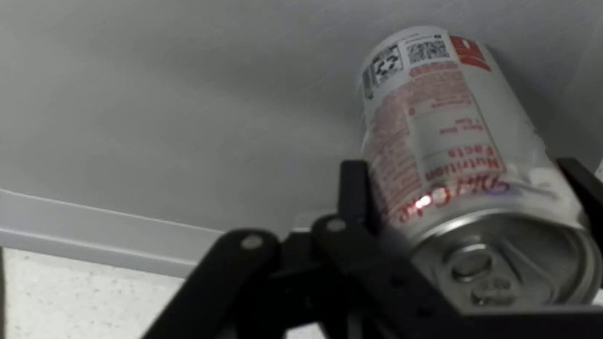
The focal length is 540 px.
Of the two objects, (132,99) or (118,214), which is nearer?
(132,99)

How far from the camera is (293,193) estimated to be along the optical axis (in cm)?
25.6

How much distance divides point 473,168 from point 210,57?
0.430 feet

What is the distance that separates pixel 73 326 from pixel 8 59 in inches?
6.48

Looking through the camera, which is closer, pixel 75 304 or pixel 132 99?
pixel 132 99

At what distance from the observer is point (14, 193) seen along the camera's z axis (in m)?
0.27

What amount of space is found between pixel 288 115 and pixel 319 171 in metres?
0.03

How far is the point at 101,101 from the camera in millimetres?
240

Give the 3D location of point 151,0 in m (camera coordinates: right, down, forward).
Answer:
(-0.058, -0.066, 0.213)

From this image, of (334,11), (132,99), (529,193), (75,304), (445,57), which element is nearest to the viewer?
(529,193)

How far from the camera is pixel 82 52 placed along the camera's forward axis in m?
0.23

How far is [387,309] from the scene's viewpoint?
0.282 ft

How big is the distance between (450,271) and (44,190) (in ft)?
0.69

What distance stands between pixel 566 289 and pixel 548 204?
0.085 ft

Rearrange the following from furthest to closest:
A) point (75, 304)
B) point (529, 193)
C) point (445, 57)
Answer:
point (75, 304) → point (445, 57) → point (529, 193)

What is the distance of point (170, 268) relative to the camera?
0.27 metres

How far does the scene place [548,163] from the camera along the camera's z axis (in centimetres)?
13.8

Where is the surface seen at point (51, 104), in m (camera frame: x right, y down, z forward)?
(-0.107, -0.029, 0.244)

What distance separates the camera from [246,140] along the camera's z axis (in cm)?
24.3

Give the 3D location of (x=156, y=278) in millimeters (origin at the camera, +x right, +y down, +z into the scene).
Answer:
(-76, 57, 302)

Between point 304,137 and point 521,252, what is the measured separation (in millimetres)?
125

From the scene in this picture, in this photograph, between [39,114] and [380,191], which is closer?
[380,191]

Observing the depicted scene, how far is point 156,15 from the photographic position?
216 mm
